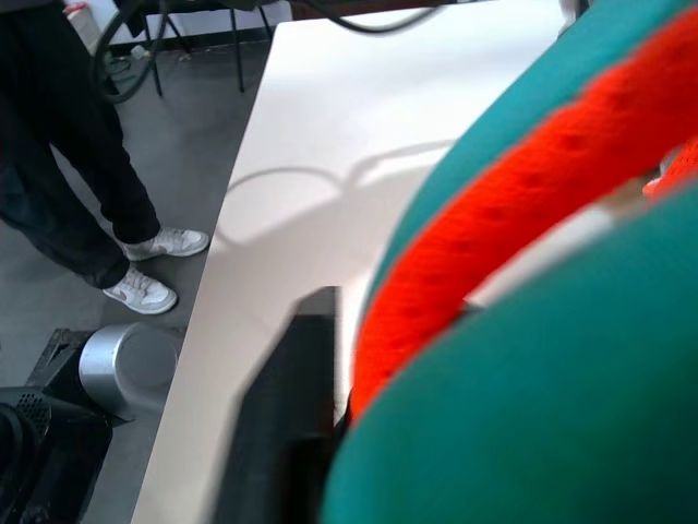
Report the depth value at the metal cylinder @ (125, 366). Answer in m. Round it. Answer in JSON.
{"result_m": 0.32}
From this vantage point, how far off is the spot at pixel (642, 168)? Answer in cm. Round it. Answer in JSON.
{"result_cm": 5}
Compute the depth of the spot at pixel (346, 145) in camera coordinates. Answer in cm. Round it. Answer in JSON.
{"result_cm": 38}
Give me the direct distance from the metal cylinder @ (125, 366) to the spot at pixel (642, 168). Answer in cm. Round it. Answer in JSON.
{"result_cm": 34}
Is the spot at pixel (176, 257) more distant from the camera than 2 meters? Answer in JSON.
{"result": false}
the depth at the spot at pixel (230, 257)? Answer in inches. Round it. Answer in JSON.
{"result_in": 13}
